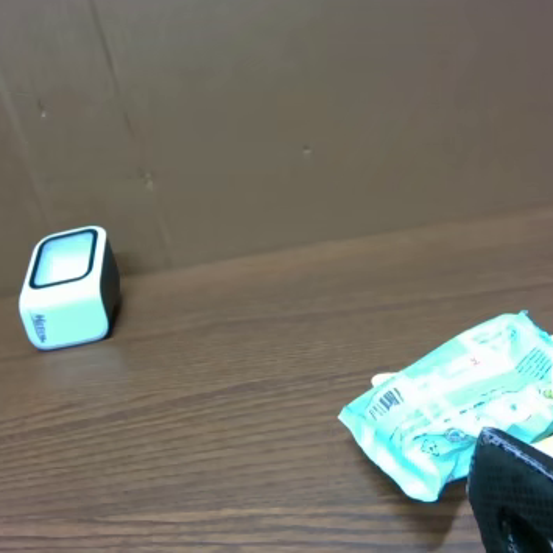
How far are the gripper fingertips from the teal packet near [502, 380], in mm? 240 millimetres
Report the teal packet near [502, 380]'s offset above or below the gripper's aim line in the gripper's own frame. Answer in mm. down: 99 millimetres
